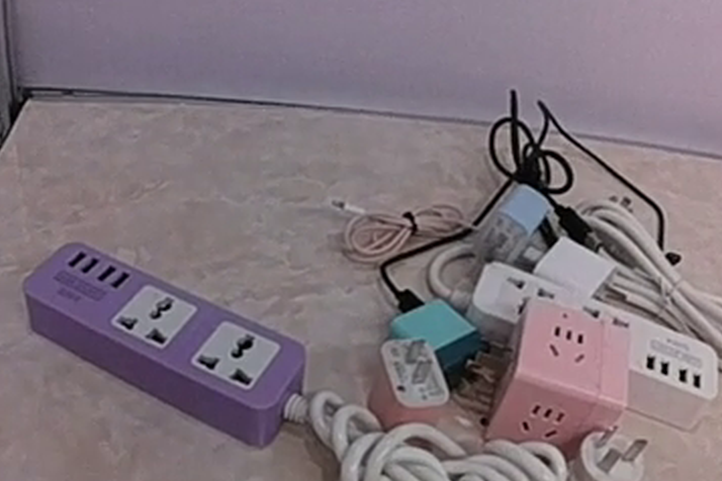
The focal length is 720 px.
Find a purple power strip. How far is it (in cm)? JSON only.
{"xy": [215, 364], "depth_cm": 33.8}
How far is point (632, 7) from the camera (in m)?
0.59
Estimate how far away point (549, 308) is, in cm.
36.9
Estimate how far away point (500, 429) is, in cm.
36.2
